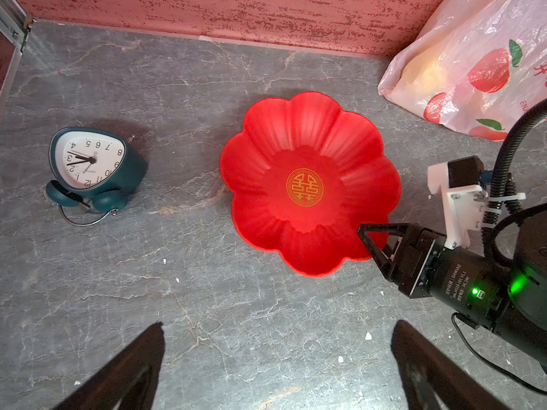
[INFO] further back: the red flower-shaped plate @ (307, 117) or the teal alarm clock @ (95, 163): the red flower-shaped plate
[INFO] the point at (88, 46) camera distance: 38.3 cm
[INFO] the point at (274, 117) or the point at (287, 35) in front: the point at (274, 117)
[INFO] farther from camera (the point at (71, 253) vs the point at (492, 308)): the point at (71, 253)
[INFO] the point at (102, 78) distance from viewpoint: 37.0 cm
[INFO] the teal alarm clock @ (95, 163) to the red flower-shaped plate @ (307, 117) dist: 29.2 cm
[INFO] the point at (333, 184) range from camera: 37.0 cm
